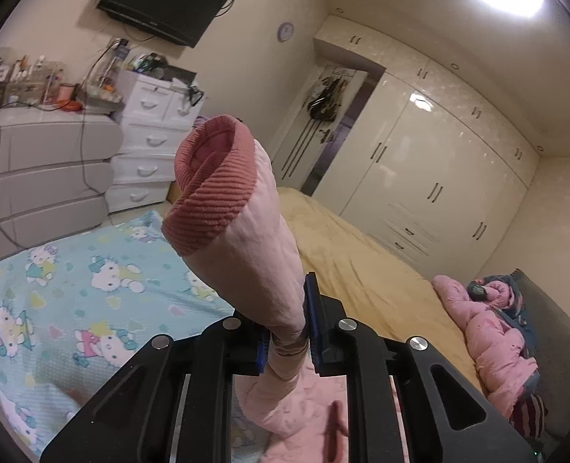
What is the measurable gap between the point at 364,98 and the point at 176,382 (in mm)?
2926

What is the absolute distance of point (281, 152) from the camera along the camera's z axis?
10.424 ft

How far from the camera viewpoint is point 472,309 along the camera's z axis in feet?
3.450

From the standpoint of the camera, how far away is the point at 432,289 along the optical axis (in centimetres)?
144.7

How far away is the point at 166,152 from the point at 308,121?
7.133 ft

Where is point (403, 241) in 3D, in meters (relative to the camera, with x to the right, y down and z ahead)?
(1.360, 0.120, 2.428)

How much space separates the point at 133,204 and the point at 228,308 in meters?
1.174

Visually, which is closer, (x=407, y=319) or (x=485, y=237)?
(x=407, y=319)

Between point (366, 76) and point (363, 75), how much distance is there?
0.047 meters

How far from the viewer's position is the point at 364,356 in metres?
0.062

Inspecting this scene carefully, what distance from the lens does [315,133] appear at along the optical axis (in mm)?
2768

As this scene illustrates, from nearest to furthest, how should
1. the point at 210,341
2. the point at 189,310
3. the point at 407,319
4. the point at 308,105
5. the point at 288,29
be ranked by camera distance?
the point at 210,341 → the point at 189,310 → the point at 407,319 → the point at 288,29 → the point at 308,105

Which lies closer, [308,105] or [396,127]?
[396,127]

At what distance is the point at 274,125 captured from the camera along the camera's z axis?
2.965 m

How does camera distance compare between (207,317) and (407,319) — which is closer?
(207,317)

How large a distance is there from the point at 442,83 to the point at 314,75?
5.736 ft

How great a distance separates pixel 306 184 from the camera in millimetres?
2820

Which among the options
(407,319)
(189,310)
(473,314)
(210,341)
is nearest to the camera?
(210,341)

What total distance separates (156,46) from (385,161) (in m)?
2.365

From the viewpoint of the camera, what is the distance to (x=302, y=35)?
6.365 ft

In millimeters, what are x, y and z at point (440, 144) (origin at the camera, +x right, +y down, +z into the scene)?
(1709, -943, 2007)

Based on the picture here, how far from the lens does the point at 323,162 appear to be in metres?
2.656

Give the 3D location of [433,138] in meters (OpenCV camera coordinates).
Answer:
(1.635, -1.017, 2.016)
